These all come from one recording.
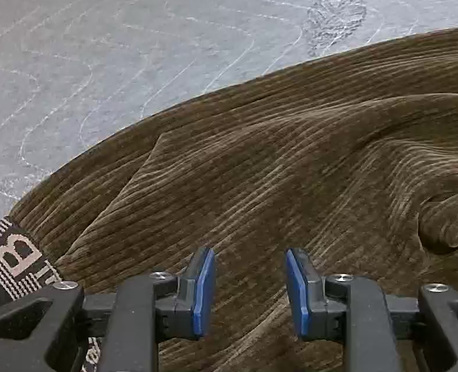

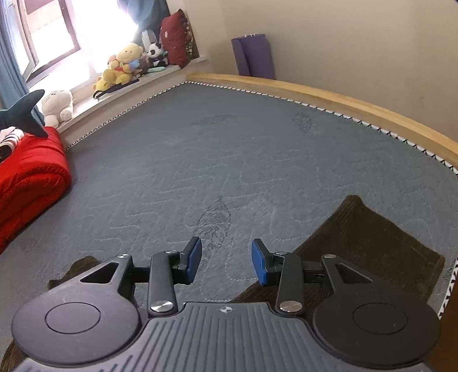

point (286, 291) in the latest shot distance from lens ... 64 millimeters
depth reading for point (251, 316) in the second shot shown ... 53 millimeters
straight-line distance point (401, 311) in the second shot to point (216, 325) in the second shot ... 57 millimeters
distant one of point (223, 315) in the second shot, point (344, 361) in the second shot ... Point (223, 315) in the second shot
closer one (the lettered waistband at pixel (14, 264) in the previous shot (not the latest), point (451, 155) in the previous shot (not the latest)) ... The lettered waistband at pixel (14, 264) in the previous shot (not the latest)
